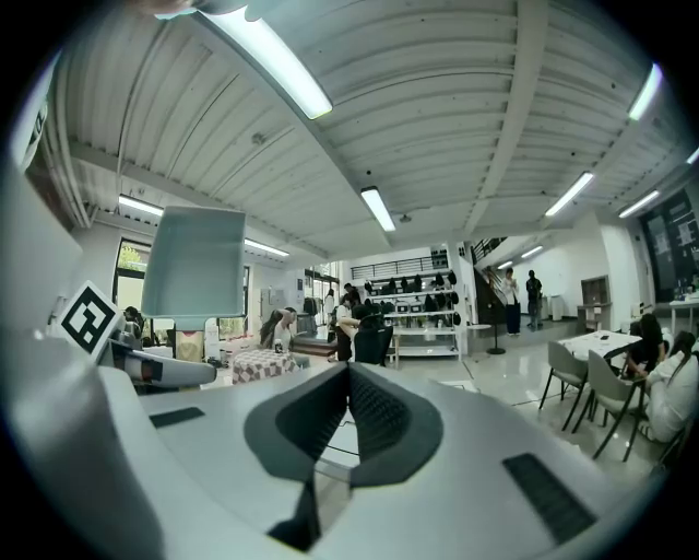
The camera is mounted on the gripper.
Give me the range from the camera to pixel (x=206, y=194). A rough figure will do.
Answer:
Maybe 2.0 m.
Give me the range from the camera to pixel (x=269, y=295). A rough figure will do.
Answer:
Maybe 4.8 m.
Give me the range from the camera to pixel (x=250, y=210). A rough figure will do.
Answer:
Maybe 2.7 m.
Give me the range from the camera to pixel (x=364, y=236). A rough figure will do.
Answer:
Maybe 4.2 m.
